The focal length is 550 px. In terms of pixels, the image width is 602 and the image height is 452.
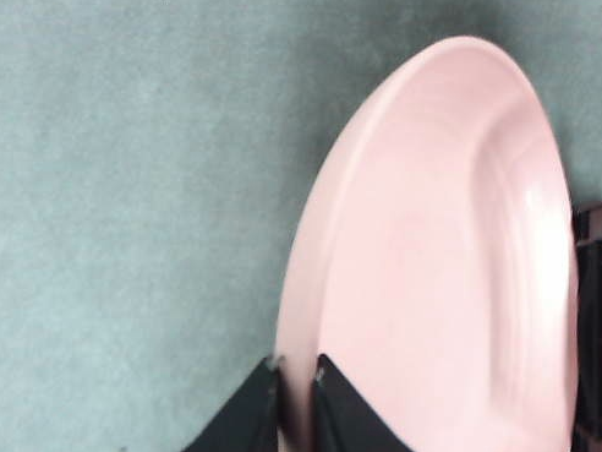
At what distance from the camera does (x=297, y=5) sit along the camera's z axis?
0.31 meters

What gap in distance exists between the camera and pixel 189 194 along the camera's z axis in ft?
0.98

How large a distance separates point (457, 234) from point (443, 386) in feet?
0.20

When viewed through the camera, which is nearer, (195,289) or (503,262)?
(503,262)

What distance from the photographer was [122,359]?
291mm

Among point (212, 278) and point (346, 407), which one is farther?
point (212, 278)

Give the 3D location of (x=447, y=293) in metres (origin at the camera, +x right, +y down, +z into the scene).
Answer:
(0.060, 0.028, 0.227)

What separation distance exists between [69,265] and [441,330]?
0.20m

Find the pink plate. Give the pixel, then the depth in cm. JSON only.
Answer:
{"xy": [447, 278], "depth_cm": 22.7}

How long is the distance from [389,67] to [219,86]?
92mm

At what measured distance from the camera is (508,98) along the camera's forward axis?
22.4cm

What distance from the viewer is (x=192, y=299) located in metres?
0.29

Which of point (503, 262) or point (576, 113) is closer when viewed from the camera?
point (503, 262)

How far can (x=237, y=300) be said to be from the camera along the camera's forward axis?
0.954ft

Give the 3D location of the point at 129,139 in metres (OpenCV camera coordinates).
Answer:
(-0.094, -0.047, 0.304)

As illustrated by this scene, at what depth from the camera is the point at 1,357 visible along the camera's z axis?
0.29m

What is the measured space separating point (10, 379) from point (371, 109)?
0.25 meters

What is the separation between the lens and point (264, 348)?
0.29 m
